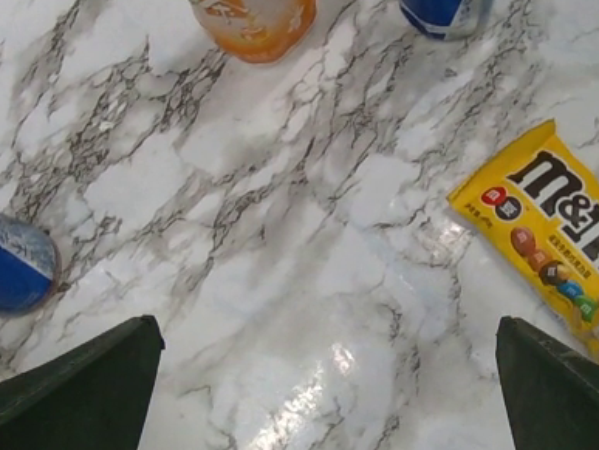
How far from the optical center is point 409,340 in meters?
0.295

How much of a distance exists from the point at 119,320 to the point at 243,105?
13.4 centimetres

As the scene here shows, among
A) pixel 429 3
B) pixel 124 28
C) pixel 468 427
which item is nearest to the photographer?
pixel 468 427

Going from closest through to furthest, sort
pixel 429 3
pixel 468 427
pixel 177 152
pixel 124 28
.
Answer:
pixel 468 427
pixel 429 3
pixel 177 152
pixel 124 28

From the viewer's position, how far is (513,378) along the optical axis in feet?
0.432

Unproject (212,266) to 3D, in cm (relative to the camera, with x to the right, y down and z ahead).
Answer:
(-4.5, 2.2, 32.3)

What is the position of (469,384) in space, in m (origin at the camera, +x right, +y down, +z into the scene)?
(0.082, 0.077, 0.284)

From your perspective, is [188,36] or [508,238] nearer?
[508,238]

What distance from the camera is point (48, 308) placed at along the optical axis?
335 mm

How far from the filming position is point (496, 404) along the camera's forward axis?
280mm

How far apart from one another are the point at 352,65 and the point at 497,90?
8.0cm

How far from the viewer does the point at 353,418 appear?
0.291 m

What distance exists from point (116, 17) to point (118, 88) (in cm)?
4.6

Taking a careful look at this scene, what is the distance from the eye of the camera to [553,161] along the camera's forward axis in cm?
29.0

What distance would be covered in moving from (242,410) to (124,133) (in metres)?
0.167

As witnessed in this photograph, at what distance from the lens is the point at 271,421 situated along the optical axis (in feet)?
0.978

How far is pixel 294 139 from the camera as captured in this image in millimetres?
332

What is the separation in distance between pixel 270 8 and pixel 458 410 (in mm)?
213

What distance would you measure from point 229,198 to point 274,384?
0.101 meters

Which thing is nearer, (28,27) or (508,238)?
(508,238)

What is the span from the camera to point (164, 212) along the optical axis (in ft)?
1.102

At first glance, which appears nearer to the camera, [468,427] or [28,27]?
[468,427]

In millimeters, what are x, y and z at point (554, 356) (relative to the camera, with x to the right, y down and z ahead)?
(48, 25, 108)
